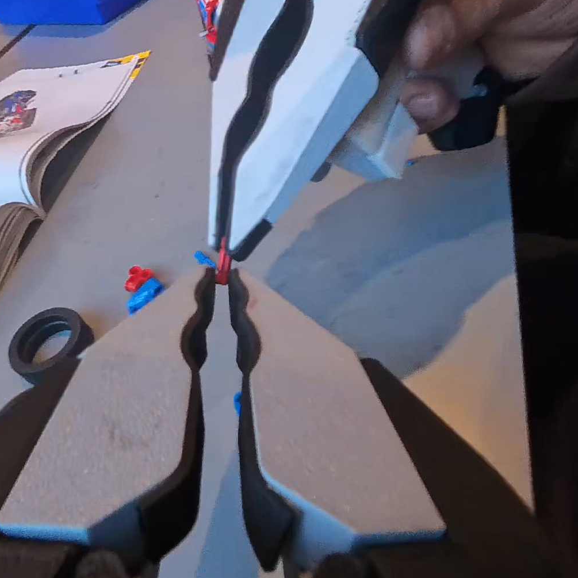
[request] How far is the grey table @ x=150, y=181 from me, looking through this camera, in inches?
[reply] Somewhere near 12.9 in.
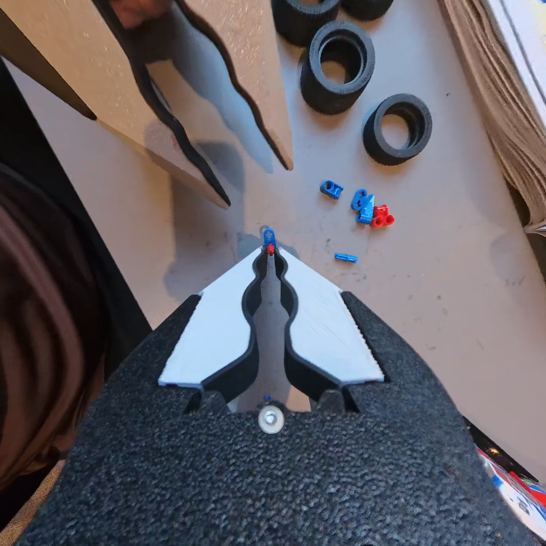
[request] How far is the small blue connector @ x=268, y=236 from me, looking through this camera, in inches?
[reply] Somewhere near 6.3 in.
